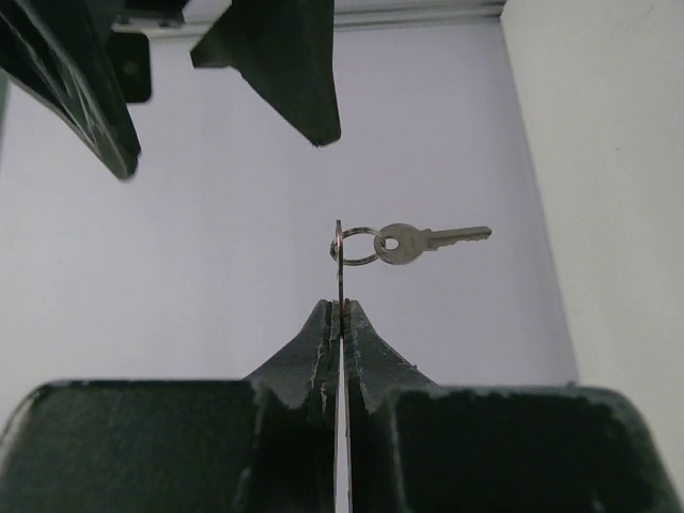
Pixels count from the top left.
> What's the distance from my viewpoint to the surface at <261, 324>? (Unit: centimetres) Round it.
67cm
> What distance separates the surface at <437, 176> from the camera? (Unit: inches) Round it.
29in
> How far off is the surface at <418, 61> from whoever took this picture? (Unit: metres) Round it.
0.79m
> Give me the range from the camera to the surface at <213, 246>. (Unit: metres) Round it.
0.70m
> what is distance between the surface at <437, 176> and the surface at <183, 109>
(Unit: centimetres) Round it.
48cm
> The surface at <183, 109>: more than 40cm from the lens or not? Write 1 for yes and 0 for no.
1
